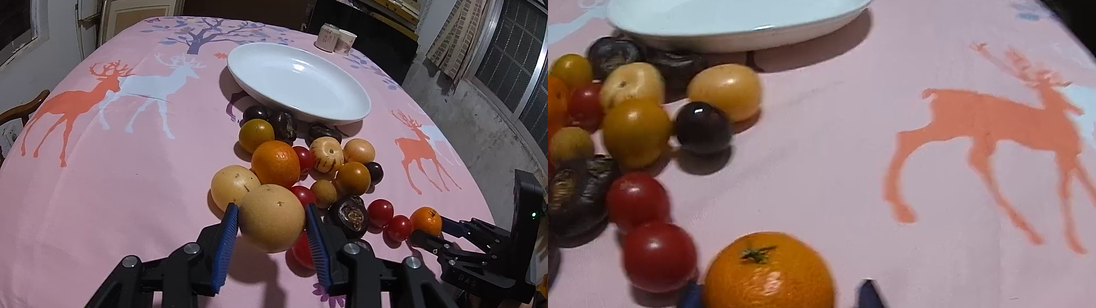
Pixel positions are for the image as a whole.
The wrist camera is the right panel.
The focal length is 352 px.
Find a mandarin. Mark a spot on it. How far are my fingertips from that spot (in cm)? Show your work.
Where the fingertips would meet: pixel (785, 296), depth ≈ 12.9 cm
Mandarin: pixel (769, 296), depth ≈ 10.0 cm
Ahead = object depth - fingertip depth = 10.0 - 12.9 = -2.9 cm
Right of the fingertips ≈ -0.5 cm
Down from the fingertips ≈ -0.8 cm
Total distance = √(ahead² + right² + down²) = √((-2.9)² + (-0.5)² + (-0.8)²) = 3.0 cm
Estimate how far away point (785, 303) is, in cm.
10.0
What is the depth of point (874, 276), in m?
0.140
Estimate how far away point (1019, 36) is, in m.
0.295
